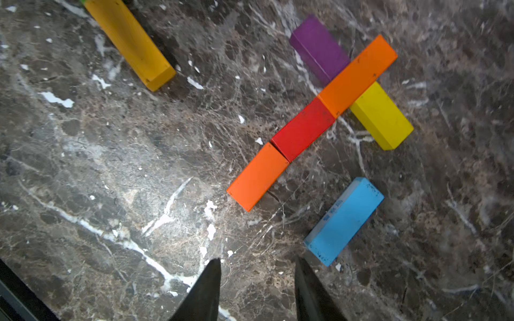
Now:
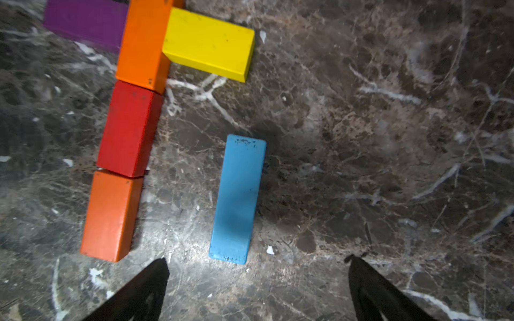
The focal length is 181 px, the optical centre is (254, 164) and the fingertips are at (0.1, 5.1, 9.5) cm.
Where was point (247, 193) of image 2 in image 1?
[355, 222]
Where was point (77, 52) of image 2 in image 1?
[291, 57]
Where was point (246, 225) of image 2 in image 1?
[343, 242]
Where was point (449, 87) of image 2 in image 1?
[494, 235]
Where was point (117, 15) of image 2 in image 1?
[340, 60]
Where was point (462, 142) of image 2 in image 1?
[486, 273]
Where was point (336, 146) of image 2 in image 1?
[414, 226]
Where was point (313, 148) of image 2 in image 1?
[400, 218]
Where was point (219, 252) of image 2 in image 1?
[317, 248]
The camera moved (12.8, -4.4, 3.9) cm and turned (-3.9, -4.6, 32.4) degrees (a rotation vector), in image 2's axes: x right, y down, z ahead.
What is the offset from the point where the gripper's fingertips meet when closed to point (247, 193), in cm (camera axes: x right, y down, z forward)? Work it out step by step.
In image 1: (355, 222)
Lens distortion: small
With the camera's turn undone = (355, 222) rotated by (3.9, 4.6, -32.4) degrees = (386, 142)
Parallax in x = 386 - 247 = 139 px
Pixels from centre = 386 - 254 = 132 px
Depth = (focal length * move right - pixels from centre * move ahead) / parallax = (181 * 12.8 - 132 * 3.9) / 139 = (2316.8 - 514.8) / 139 = 1802 / 139 = 13.0 cm
Right of the camera = (x - centre x) * depth / focal length = (247 - 254) * 13.0 / 181 = -0.5 cm
Down from the camera = (y - centre y) * depth / focal length = (193 - 164) * 13.0 / 181 = 2.1 cm
From the fingertips = (right, down, depth) - fingertips = (-0.5, 2.1, 13.0) - (0.1, 5.1, 9.5) = (-0.6, -3.0, 3.5) cm
Is that point where the fingertips would close? no
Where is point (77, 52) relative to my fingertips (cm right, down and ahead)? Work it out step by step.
In image 1: (291, 57)
Lens distortion: small
With the camera's turn undone = (291, 57) rotated by (3.9, 4.6, -32.4) degrees = (237, 32)
Parallax in x = 237 - 77 = 160 px
Pixels from centre = 237 - 254 = -17 px
Depth = (focal length * move right - pixels from centre * move ahead) / parallax = (181 * 12.8 - (-17) * 3.9) / 160 = (2316.8 - (-66.3)) / 160 = 2383.1 / 160 = 14.9 cm
Right of the camera ~ -14.7 cm
Down from the camera ~ -8.7 cm
From the fingertips = (right, down, depth) - fingertips = (-14.7, -8.7, 14.9) - (0.1, 5.1, 9.5) = (-14.8, -13.8, 5.4) cm
Is that point where the fingertips would close? no
